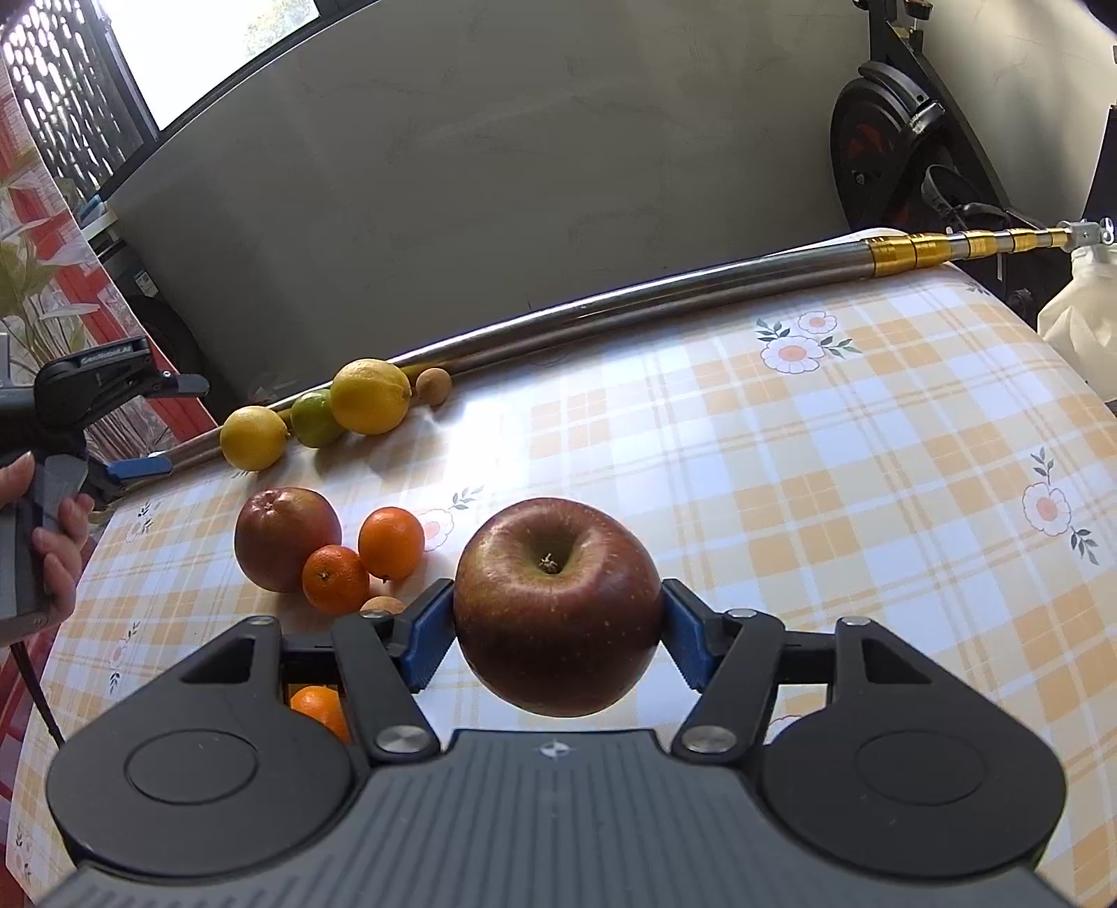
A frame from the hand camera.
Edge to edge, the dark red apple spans 5.0 centimetres.
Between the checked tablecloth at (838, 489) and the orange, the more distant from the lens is the checked tablecloth.
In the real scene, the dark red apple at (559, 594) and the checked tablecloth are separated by 17.1 centimetres, point to point.
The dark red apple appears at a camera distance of 11.4 centimetres.
